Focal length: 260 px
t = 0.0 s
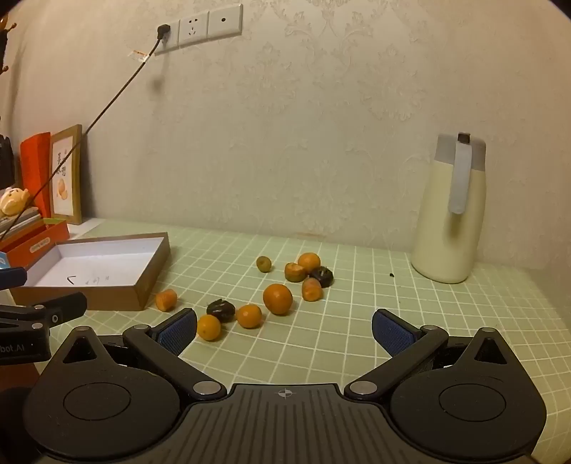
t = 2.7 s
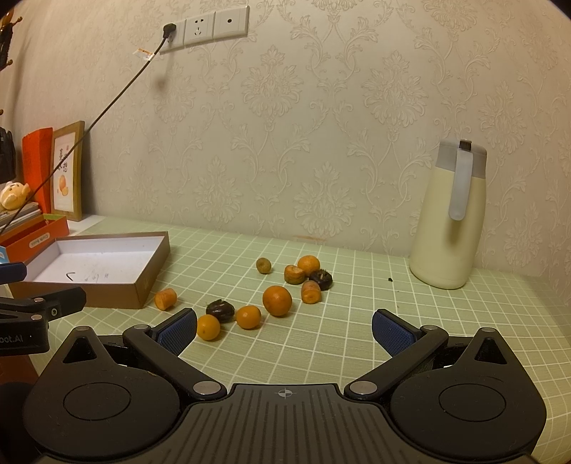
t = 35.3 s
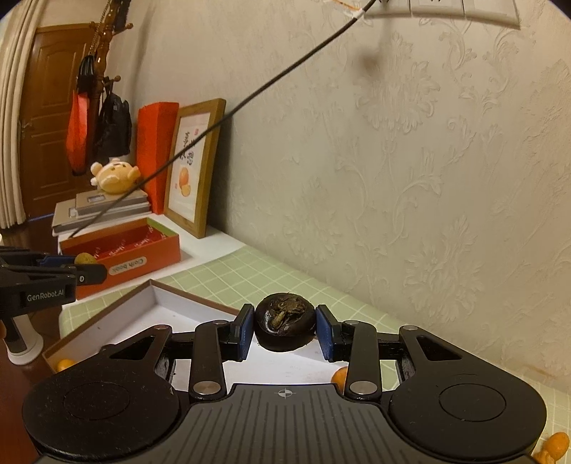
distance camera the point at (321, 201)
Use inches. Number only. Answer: 18.9
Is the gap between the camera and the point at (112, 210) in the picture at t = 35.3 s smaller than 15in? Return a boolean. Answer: False
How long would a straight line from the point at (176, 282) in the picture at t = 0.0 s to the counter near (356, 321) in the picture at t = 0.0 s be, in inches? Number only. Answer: 12.1
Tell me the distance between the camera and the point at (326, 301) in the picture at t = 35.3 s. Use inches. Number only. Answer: 16.6
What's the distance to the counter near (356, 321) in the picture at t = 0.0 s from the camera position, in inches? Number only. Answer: 14.1
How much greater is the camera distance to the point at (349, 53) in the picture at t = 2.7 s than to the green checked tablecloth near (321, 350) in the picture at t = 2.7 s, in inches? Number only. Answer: 4.9
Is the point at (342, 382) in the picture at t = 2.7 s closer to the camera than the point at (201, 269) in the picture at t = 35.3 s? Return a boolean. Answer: True
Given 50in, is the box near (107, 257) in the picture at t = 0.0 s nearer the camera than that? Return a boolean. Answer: True
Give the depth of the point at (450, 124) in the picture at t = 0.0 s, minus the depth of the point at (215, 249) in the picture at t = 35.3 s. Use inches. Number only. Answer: -6.2
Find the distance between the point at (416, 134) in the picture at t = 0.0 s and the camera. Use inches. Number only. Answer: 18.5
